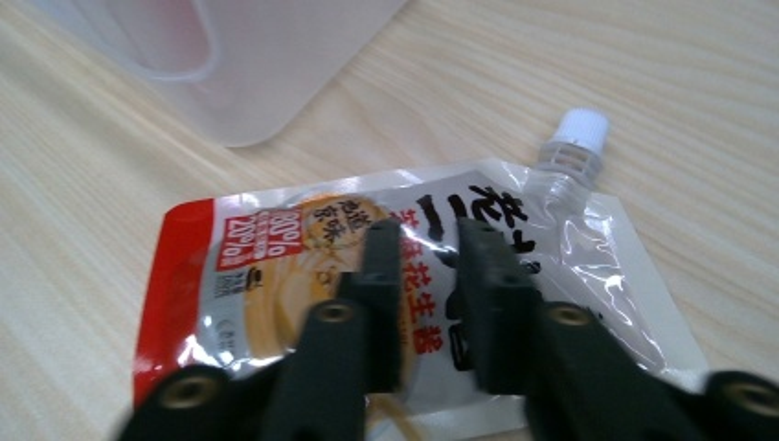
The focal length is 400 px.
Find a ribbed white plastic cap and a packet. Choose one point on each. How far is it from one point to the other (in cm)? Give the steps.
Ribbed white plastic cap: pixel (583, 131), depth ≈ 13.8 cm
Packet: pixel (258, 248), depth ≈ 13.1 cm
Gap in the image plane ≈ 11.8 cm
Depth gap = 13.8 - 13.1 = 0.7 cm
Distance = √(gap in the image plane² + depth gap²) = √(11.8² + 0.7²) = 11.8 cm
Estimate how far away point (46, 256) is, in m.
0.151
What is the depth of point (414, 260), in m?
0.124
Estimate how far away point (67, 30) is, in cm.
19.5
